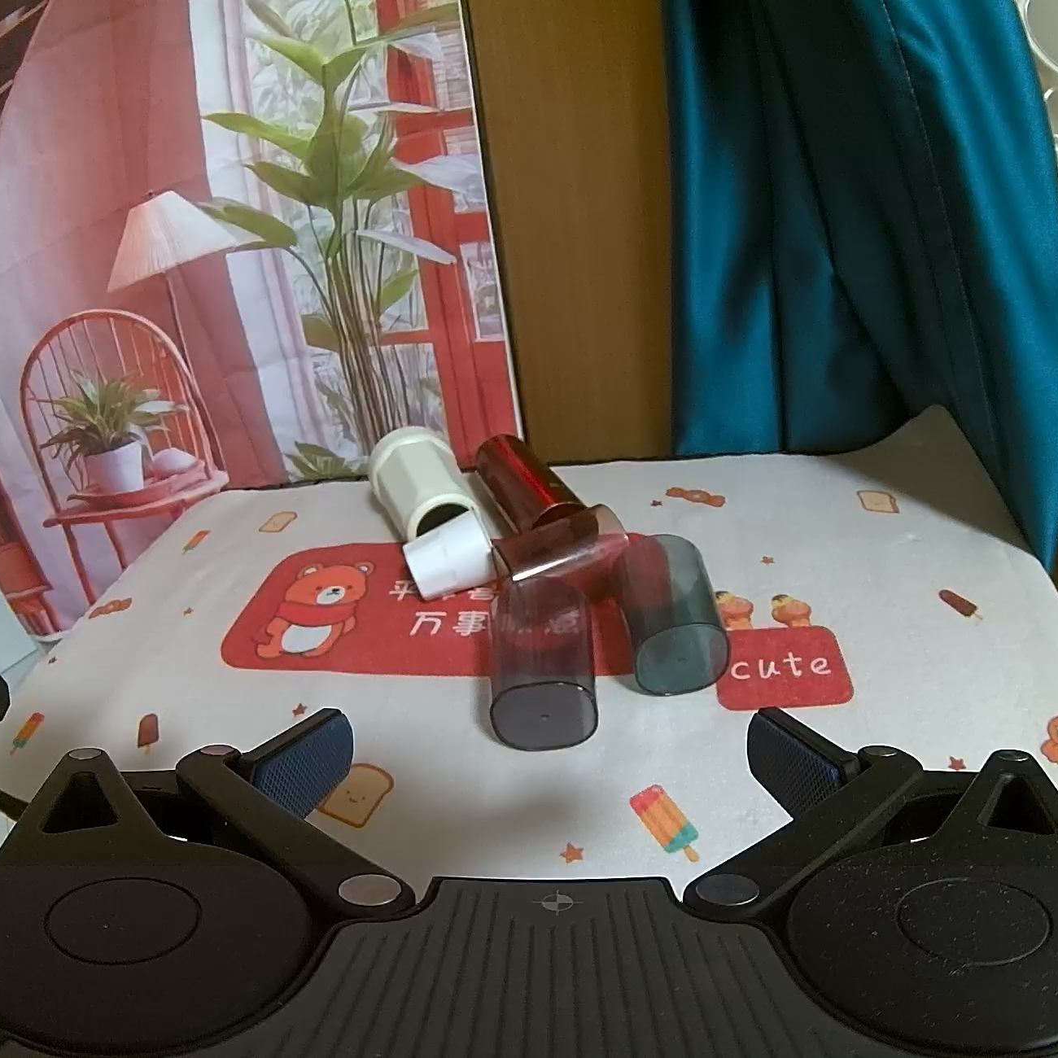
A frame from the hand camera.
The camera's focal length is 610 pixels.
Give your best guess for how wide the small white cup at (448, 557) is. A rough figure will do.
Approx. 7 centimetres

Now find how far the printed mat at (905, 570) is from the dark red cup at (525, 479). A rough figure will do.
Approx. 35 centimetres

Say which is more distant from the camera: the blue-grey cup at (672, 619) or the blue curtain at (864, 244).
The blue curtain

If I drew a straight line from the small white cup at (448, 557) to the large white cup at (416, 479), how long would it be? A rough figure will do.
Approx. 10 centimetres

